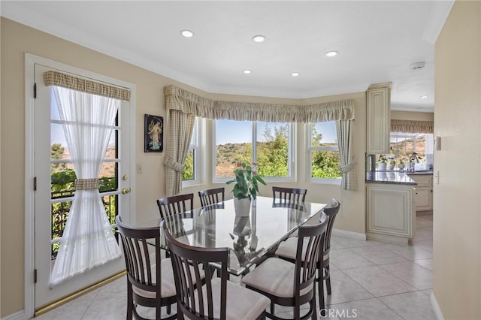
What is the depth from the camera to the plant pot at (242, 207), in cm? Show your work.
Edges: (242, 198), (242, 216)
Actual size parallel to the image plane ≈ 18.6 cm
Apparent size = 216 − 198 = 18 px
Focal length ≈ 230 px
Depth = focal length × actual size ÷ apparent size = 230 × 18.6 ÷ 18 = 237.7 cm
